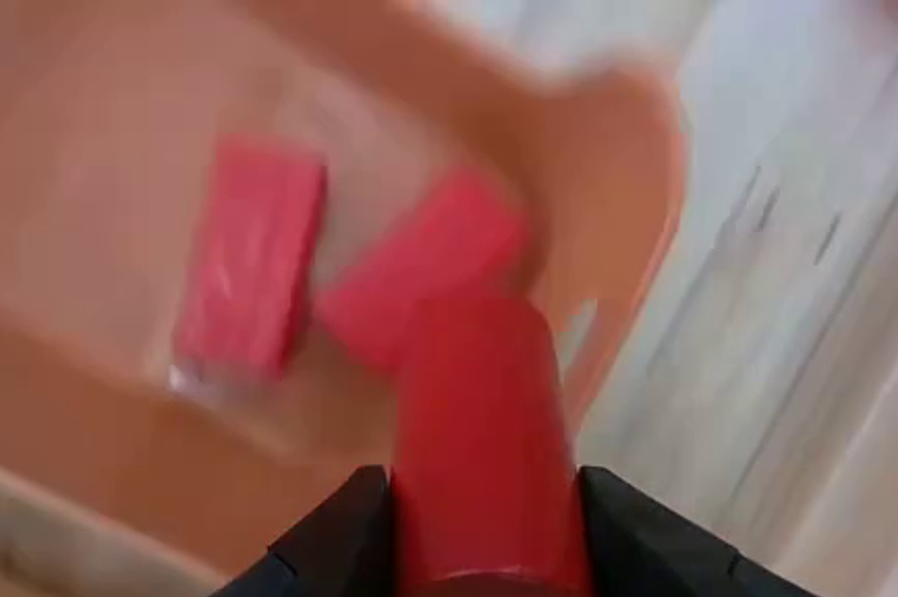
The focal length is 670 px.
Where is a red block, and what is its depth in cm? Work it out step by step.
Location: (237, 324)
Edges: (227, 371), (276, 142)
Span in the image = sqrt((276 - 227)**2 + (371 - 142)**2) = 234 px
Real span ~ 6.3 cm
Distance = focal length * real span / span in the image = 670 * 6.3 / 234 = 18.0 cm
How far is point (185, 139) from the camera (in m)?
0.204
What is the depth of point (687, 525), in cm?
8.1
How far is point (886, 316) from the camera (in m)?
0.249
